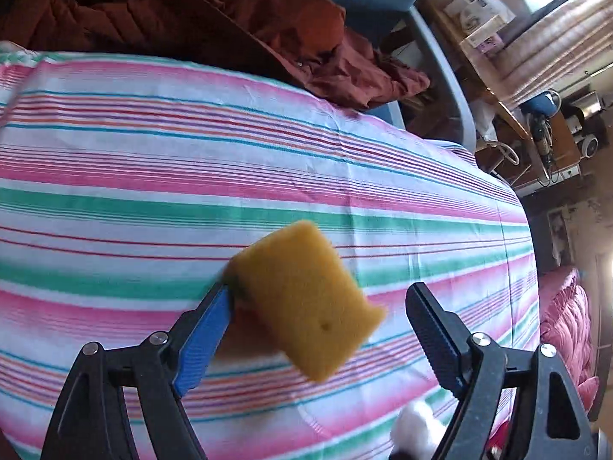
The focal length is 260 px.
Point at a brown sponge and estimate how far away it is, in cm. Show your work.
Position in the image: (302, 292)
Endpoints: (267, 328), (344, 265)
Size in the image = sqrt((344 - 267)^2 + (328 - 265)^2) = 99 px
Actual size ≈ 4.8 cm
Depth = focal length * actual size / size in the image = 260 * 4.8 / 99 = 12.6 cm
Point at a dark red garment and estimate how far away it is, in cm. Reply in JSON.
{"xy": [257, 16], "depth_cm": 21.7}
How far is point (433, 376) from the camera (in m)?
0.204
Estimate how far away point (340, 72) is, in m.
0.282
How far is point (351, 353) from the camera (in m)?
0.124
